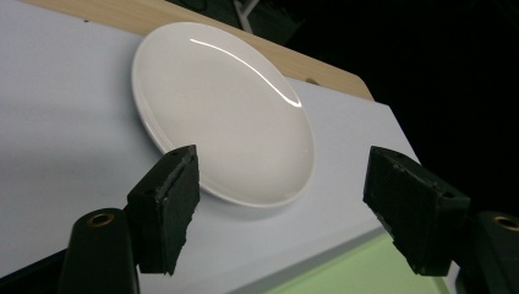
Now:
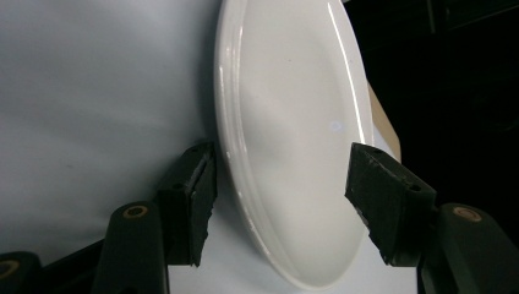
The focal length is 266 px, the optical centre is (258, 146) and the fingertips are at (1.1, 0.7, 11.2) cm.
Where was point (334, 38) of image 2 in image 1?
[221, 53]
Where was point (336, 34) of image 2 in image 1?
[219, 50]
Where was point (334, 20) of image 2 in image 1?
[208, 43]
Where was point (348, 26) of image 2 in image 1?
[228, 37]
